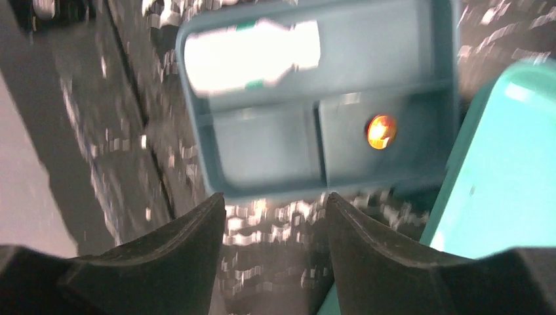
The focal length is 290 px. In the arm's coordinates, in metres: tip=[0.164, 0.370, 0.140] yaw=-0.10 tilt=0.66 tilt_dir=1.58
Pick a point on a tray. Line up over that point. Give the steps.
Tray: pixel (280, 136)
Going straight down, the gripper lands at: (285, 152)
Gap right in the picture ~ -0.005 m
Gap up in the picture ~ 0.016 m
Picture right, in the arm's axes = (cos(yaw), sin(yaw)) = (cos(-0.10), sin(-0.10)) = (0.995, -0.100)
Picture up, in the arm's axes = (-sin(yaw), cos(yaw)) = (0.100, 0.995)
Move = gap right * picture right + gap up * picture up = -0.005 * (0.995, -0.100) + 0.016 * (0.100, 0.995) = (-0.003, 0.016) m
Goal = tip + move = (0.164, 0.370) + (-0.003, 0.016) = (0.161, 0.386) m
Distance to move = sqrt((-0.003)**2 + 0.016**2) = 0.016 m
Lined up before moving (within 0.02 m)? 0.016 < 0.02, so yes
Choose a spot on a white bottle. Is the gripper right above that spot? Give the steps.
White bottle: pixel (240, 57)
Going straight down, the gripper lands at: (285, 152)
Gap right in the picture ~ -0.032 m
Gap up in the picture ~ 0.080 m
Picture right, in the arm's axes = (cos(yaw), sin(yaw)) = (cos(-0.10), sin(-0.10)) = (0.995, -0.100)
Picture up, in the arm's axes = (-sin(yaw), cos(yaw)) = (0.100, 0.995)
Move = gap right * picture right + gap up * picture up = -0.032 * (0.995, -0.100) + 0.080 * (0.100, 0.995) = (-0.024, 0.083) m
Goal = tip + move = (0.164, 0.370) + (-0.024, 0.083) = (0.140, 0.453) m
Distance to move = sqrt((-0.024)**2 + 0.083**2) = 0.086 m
Lined up (within 0.02 m)? 0.086 >= 0.02, so no
